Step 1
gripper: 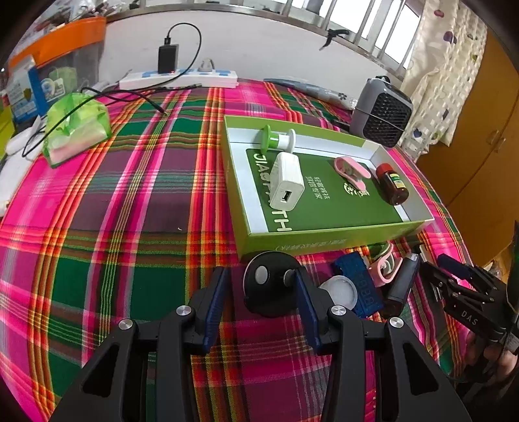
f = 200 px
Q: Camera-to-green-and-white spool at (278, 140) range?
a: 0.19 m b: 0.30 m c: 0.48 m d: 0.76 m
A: a
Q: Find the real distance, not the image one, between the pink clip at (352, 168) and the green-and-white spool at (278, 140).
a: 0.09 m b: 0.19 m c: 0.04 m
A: a
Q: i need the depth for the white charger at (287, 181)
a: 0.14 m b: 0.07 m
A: a
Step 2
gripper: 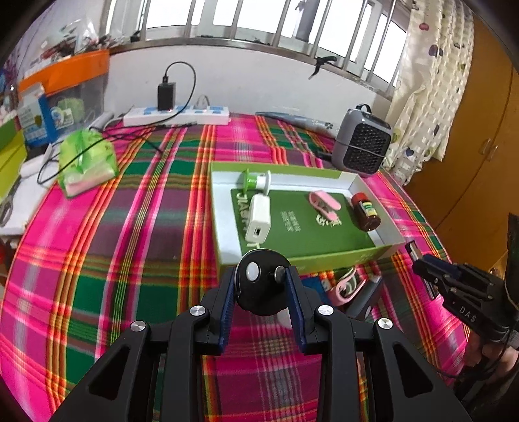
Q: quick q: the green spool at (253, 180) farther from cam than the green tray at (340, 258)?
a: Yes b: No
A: a
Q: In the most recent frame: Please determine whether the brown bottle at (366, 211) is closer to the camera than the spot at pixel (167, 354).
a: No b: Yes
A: a
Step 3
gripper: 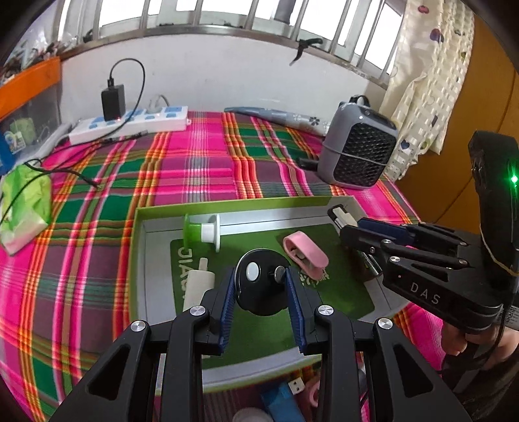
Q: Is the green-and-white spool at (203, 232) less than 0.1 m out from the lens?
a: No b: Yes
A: a
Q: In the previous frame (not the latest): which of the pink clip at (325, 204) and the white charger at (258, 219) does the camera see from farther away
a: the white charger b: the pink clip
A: b
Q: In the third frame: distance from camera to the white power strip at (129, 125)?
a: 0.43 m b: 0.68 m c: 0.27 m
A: c
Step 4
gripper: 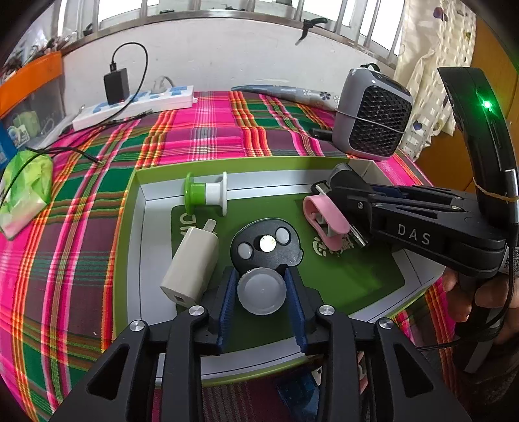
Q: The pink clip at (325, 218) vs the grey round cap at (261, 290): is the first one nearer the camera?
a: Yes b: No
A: b
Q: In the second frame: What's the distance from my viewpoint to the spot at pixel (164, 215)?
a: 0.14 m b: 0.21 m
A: b
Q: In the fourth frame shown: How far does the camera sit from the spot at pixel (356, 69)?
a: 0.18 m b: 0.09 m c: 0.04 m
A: a
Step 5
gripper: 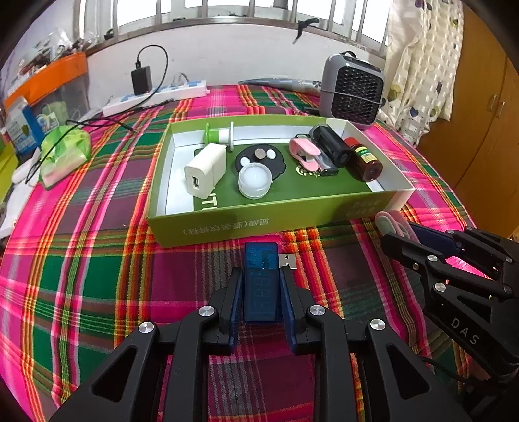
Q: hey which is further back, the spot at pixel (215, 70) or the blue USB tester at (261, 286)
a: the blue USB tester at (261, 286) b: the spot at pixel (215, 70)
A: b
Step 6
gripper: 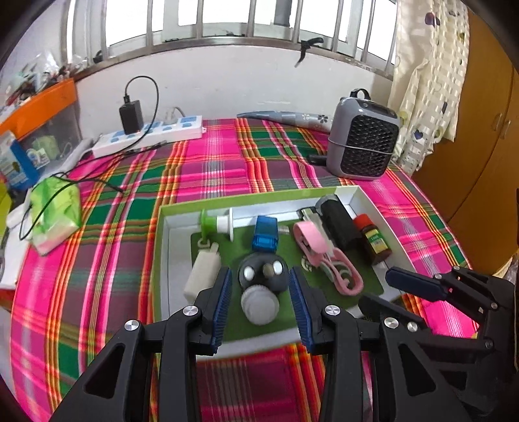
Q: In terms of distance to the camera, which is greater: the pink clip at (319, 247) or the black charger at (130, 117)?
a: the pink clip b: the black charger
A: b
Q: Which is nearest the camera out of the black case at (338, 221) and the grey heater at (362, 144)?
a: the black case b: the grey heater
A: a
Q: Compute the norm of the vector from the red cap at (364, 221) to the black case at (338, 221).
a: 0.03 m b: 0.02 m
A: a
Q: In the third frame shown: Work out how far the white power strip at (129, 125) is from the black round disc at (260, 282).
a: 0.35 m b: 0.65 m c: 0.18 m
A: a
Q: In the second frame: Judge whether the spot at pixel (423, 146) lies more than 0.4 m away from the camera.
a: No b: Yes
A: b
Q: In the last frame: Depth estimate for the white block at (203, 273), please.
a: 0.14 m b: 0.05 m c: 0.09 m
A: a
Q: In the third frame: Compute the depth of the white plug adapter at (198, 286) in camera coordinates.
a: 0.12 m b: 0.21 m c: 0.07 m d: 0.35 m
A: a
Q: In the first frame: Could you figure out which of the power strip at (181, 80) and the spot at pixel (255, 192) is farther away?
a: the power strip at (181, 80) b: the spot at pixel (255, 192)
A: a
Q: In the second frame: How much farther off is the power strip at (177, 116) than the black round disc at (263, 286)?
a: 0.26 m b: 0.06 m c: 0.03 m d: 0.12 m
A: a
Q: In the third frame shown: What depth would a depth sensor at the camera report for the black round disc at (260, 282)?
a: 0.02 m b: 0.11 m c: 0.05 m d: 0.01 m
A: b
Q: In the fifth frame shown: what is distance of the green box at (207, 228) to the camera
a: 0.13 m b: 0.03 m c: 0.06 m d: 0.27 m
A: a
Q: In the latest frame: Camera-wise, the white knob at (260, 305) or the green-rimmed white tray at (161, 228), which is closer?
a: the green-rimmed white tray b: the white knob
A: b
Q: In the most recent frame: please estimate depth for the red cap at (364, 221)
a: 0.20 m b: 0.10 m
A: a
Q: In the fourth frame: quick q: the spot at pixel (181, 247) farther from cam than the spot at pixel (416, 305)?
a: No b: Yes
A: a
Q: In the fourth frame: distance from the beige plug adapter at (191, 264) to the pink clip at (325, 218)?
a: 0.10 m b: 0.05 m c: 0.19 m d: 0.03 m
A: a
